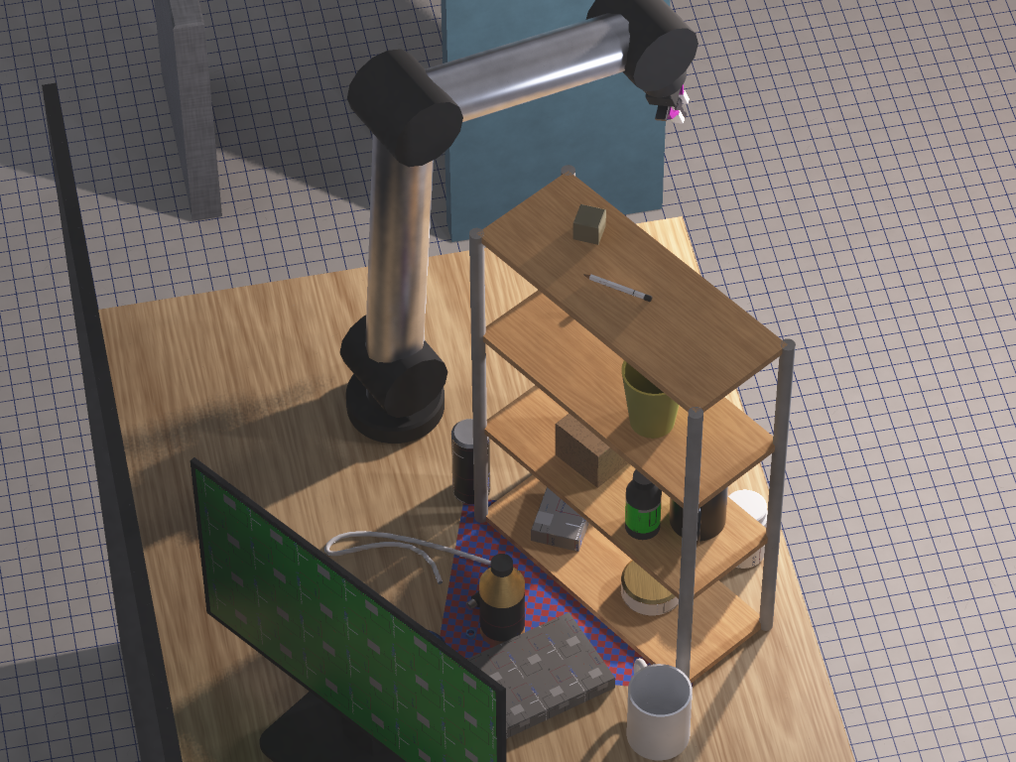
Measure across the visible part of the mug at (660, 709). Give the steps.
Real size ~ 8.3 cm
Endpoints: (627, 708), (690, 711)
Size in pixels = sqrt((690 - 627)**2 + (711 - 708)**2) = 63 px
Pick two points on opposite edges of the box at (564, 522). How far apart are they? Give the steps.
Real size ~ 7.2 cm
Endpoints: (537, 513), (585, 530)
Size in pixels = sqrt((585 - 537)**2 + (530 - 513)**2) = 51 px
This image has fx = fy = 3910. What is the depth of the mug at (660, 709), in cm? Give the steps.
Depth = focal length * real size / size in pixels = 3910 * 8.3 / 63 = 515.1 cm
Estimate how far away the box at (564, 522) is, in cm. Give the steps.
Depth = focal length * real size / size in pixels = 3910 * 7.2 / 51 = 552.0 cm
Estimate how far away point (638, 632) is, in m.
5.31
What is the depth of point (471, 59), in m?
5.15
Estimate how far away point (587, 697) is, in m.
5.24
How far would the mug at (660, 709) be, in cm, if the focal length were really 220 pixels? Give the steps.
Depth = focal length * real size / size in pixels = 220 * 8.3 / 63 = 29.0 cm
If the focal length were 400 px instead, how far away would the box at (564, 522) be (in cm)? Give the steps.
Depth = focal length * real size / size in pixels = 400 * 7.2 / 51 = 56.5 cm
